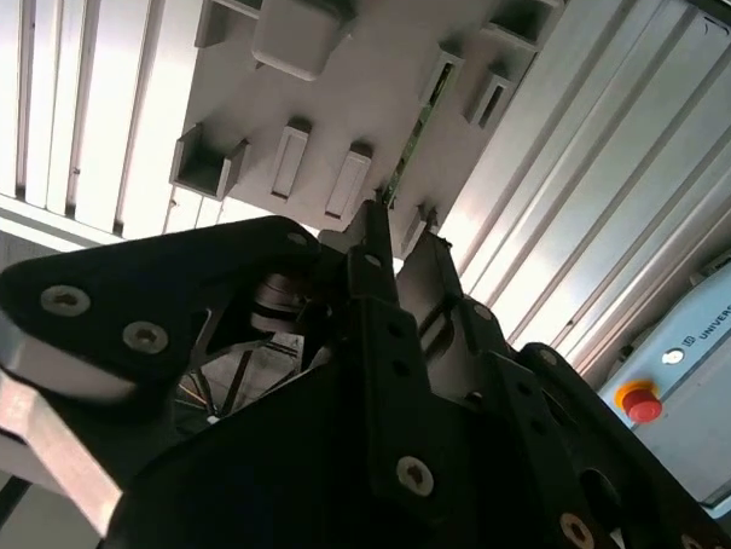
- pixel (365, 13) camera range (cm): 30.2
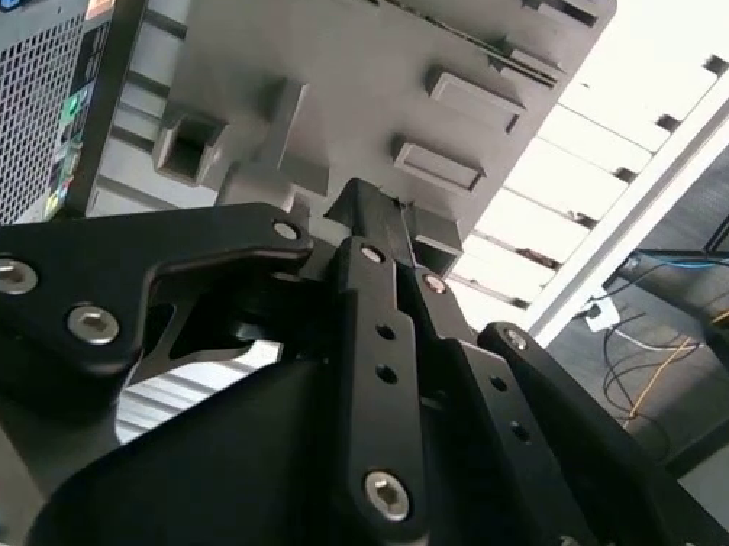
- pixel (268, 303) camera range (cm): 11.3
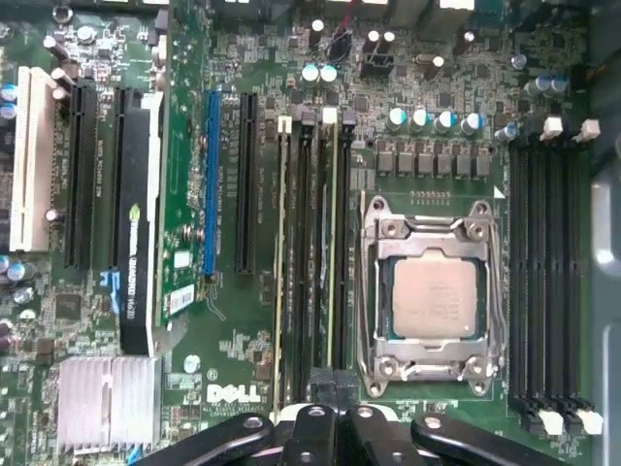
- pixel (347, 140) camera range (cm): 19.3
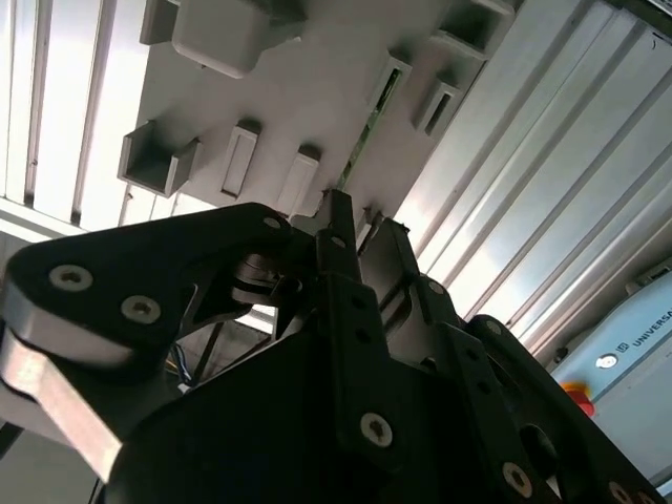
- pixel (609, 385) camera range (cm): 37.3
